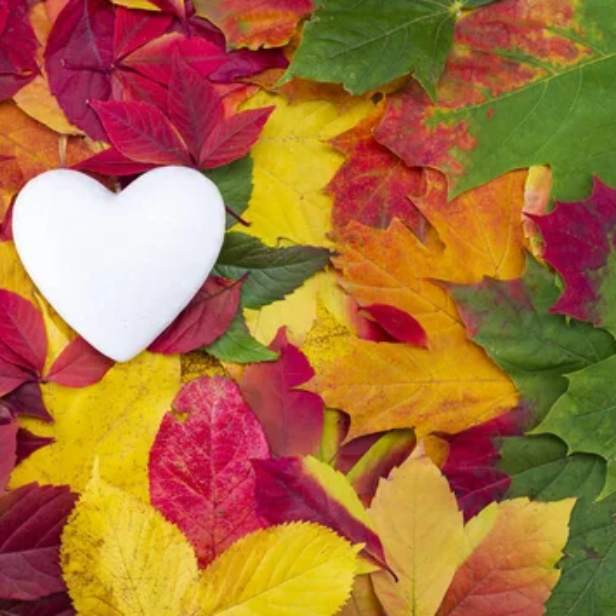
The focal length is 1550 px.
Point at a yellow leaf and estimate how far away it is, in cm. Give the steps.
Location: (104, 425)
Endpoints: (13, 484), (179, 366)
Span in the image = sqrt((179 - 13)**2 + (484 - 366)**2) = 204 px
True span ~ 7.4 cm
Depth = focal length * true span / span in the image = 1550 * 7.4 / 204 = 56.2 cm
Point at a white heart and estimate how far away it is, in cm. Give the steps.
Location: (118, 250)
Endpoints: (21, 257), (221, 243)
Span in the image = sqrt((221 - 21)**2 + (257 - 243)**2) = 200 px
True span ~ 7.0 cm
Depth = focal length * true span / span in the image = 1550 * 7.0 / 200 = 54.2 cm
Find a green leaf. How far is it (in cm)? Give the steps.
Location: (530, 334)
Endpoints: (452, 285), (578, 370)
Span in the image = sqrt((578 - 452)**2 + (370 - 285)**2) = 152 px
True span ~ 5.4 cm
Depth = focal length * true span / span in the image = 1550 * 5.4 / 152 = 55.1 cm
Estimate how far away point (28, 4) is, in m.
0.556
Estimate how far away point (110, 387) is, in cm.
56.0
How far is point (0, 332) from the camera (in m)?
0.552
